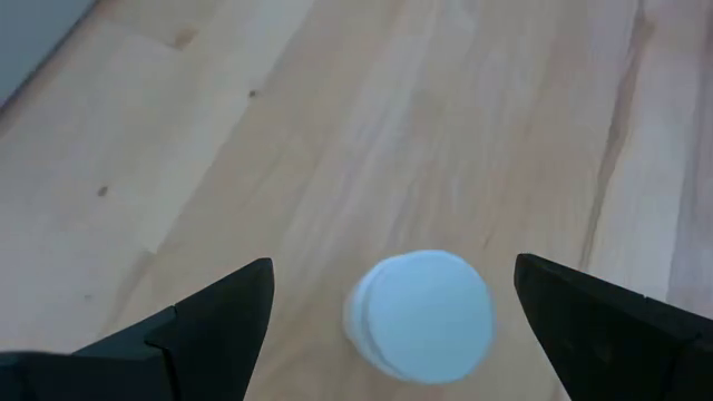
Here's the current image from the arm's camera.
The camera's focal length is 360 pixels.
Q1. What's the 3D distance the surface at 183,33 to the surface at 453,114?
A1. 162 millimeters

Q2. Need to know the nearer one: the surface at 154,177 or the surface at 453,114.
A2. The surface at 154,177

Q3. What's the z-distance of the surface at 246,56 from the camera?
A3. 204 millimeters

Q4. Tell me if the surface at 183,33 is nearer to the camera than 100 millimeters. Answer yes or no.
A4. No

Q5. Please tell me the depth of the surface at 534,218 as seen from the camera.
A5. 195 millimeters

